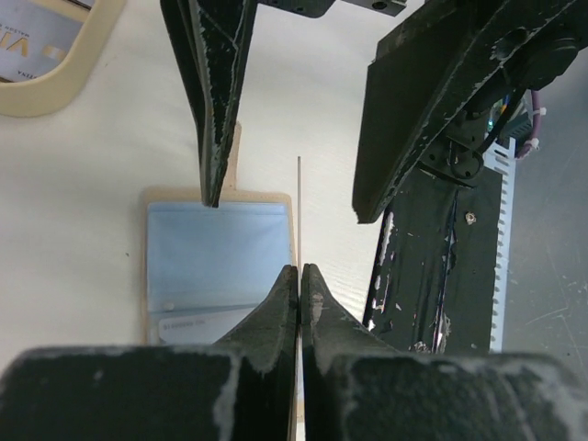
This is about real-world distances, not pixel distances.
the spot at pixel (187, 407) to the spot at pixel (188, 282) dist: 23.6 centimetres.
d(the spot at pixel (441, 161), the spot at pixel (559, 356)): 20.4 centimetres.
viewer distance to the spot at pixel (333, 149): 32.8 centimetres.
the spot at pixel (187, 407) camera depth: 3.0 centimetres.
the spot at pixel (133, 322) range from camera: 24.6 centimetres.
